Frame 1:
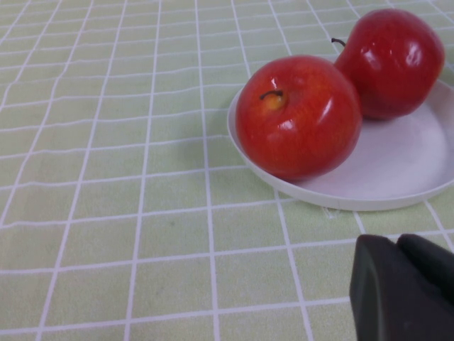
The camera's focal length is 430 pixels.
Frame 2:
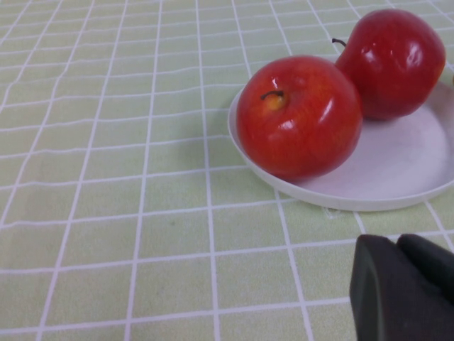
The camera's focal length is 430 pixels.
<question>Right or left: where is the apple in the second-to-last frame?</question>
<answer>right</answer>
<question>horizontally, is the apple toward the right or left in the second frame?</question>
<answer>right</answer>
